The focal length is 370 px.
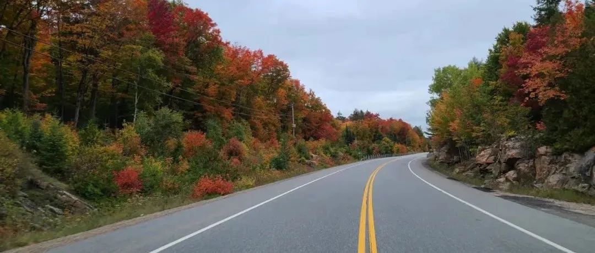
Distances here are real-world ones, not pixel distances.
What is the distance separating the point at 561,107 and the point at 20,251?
71.5ft

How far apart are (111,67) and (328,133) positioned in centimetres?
5086

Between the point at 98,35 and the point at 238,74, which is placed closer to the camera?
the point at 98,35

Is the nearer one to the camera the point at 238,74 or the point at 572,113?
the point at 572,113

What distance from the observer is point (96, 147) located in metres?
20.2

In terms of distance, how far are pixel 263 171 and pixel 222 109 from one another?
1313 cm

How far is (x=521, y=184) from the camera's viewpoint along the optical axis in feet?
62.5

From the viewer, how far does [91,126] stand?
22.8 metres

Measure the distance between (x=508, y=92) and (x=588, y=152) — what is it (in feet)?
54.5

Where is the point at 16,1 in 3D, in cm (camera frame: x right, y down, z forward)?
(-1743, -772, 2289)

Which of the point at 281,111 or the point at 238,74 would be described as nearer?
the point at 238,74

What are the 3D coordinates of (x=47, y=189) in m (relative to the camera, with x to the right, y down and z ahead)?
(-9.65, 2.42, 14.26)

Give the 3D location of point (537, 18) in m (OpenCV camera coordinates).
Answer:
(20.94, -9.40, 32.16)

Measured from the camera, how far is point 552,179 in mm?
16703

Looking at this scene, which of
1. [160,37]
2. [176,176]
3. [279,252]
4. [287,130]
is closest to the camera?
[279,252]

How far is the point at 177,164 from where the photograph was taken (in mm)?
25984

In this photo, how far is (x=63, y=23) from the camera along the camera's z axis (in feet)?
85.7

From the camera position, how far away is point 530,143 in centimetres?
2052

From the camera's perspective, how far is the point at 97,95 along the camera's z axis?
36062 millimetres

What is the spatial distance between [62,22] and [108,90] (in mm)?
8020

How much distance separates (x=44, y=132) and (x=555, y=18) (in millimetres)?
26363

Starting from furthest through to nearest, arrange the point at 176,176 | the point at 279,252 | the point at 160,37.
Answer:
the point at 160,37
the point at 176,176
the point at 279,252

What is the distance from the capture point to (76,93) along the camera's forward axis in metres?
33.6
